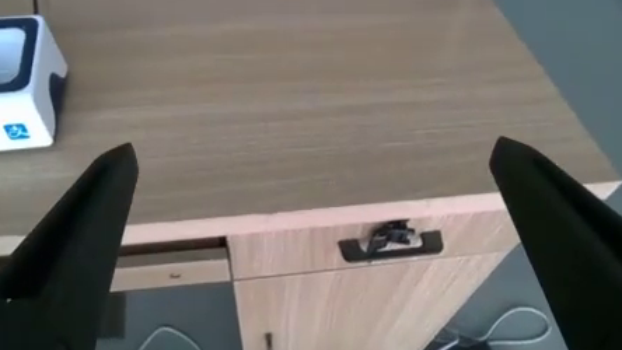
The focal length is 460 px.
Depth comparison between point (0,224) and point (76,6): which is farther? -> point (76,6)
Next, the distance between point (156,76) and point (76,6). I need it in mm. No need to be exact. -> 164 mm
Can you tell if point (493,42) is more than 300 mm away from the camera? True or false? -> true
